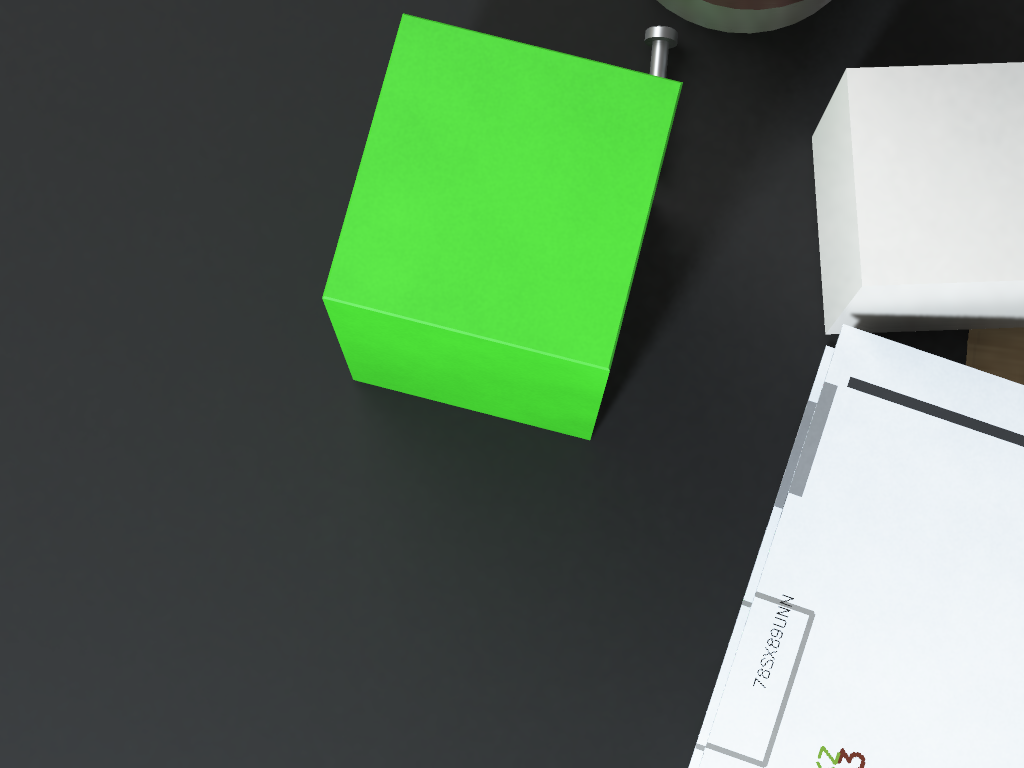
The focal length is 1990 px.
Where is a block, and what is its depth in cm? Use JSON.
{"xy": [497, 224], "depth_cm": 37.3}
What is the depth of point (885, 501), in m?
0.42
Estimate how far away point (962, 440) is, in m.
0.42
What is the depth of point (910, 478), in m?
0.42
